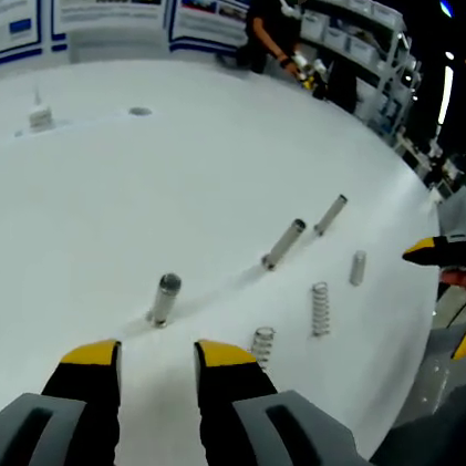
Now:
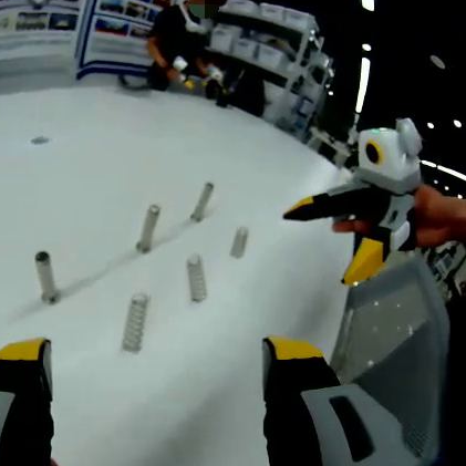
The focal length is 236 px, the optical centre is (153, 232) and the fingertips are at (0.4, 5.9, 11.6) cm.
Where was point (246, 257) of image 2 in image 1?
[363, 286]
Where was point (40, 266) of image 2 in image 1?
[163, 292]
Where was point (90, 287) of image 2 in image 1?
[208, 307]
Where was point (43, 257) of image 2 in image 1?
[173, 284]
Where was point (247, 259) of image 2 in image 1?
[364, 288]
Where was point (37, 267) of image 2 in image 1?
[158, 292]
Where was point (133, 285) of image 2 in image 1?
[256, 309]
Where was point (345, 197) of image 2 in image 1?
[460, 246]
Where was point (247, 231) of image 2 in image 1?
[364, 257]
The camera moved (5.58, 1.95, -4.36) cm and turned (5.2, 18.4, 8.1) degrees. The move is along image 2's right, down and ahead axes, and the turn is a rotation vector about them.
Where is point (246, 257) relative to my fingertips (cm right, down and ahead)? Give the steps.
Same point in image 1: (363, 286)
Lens distortion: too large to triangulate
Depth ≈ 29.7 cm
Right of the camera ≈ 12.4 cm
Down from the camera ≈ 3.4 cm
From the fingertips = (right, down, depth) - fingertips = (12.4, 3.4, 29.7) - (0.4, 5.9, 11.6) = (12.0, -2.5, 18.1) cm
Between the fingers? no
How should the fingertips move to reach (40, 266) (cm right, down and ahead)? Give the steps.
Same point in image 1: (163, 292)
Lens distortion: too large to triangulate
Depth ≈ 15.6 cm
Right of the camera ≈ -8.2 cm
Down from the camera ≈ 2.5 cm
From the fingertips = (right, down, depth) - fingertips = (-8.2, 2.5, 15.6) - (0.4, 5.9, 11.6) = (-8.6, -3.4, 4.0) cm
Between the fingers? no
